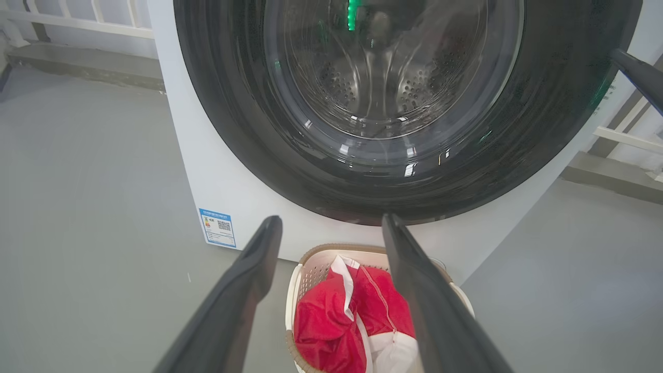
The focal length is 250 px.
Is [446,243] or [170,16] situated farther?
[446,243]

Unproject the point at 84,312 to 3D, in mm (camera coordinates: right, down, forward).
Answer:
(-508, 226, 485)

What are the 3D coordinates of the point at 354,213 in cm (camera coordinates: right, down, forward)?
(3.4, 2.2, 42.6)

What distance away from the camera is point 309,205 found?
1.417ft

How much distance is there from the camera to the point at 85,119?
965mm

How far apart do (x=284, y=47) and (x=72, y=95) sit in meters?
1.375

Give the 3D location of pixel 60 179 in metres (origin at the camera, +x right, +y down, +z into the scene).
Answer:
(-0.844, -0.067, 0.732)

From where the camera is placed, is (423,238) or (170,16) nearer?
(170,16)

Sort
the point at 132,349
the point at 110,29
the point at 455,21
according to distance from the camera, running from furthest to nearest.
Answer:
the point at 110,29 → the point at 132,349 → the point at 455,21

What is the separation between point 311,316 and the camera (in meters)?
0.421

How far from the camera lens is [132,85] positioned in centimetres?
117.3

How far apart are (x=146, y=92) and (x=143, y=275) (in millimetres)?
1036

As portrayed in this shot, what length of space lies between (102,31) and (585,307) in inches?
90.55

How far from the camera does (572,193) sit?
1169mm

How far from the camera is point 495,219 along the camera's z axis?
45.1 cm

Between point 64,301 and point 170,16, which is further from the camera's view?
point 64,301

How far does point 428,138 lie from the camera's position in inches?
15.34

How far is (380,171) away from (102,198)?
809 mm

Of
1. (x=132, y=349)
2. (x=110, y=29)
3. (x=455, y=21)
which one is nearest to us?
(x=455, y=21)

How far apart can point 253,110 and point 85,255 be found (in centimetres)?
58.6

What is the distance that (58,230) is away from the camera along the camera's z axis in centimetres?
60.6

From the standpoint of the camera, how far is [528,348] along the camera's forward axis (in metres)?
0.574

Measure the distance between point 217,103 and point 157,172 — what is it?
2.078ft
